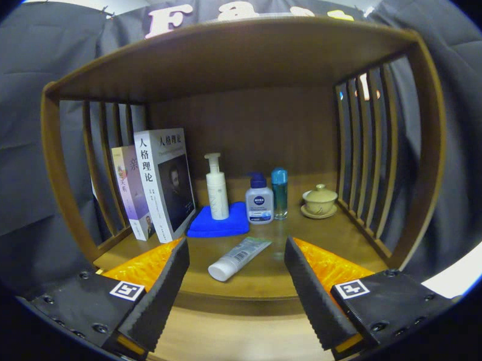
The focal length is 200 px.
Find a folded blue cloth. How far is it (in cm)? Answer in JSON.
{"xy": [218, 224], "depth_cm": 41.3}
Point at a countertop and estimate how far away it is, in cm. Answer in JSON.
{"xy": [265, 279], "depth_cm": 25.5}
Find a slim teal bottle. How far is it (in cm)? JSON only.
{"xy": [279, 192], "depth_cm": 43.6}
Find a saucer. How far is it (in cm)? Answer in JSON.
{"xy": [320, 216], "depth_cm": 41.3}
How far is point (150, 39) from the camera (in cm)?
17.0
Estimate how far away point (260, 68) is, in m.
0.325
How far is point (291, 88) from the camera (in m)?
0.482
